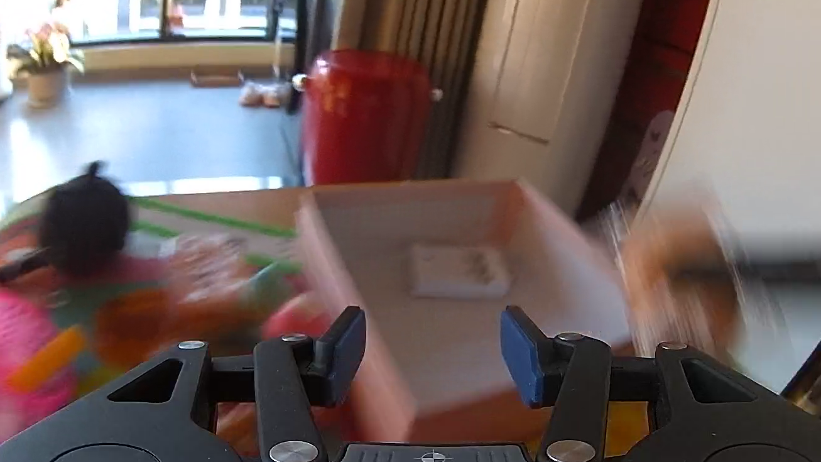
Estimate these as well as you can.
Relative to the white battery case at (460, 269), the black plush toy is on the left in the image.
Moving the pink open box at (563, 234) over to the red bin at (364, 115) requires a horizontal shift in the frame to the left.
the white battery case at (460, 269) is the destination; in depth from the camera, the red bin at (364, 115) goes closer
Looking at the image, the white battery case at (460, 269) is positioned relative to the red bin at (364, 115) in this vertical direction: down.
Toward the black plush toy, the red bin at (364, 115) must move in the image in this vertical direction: down.
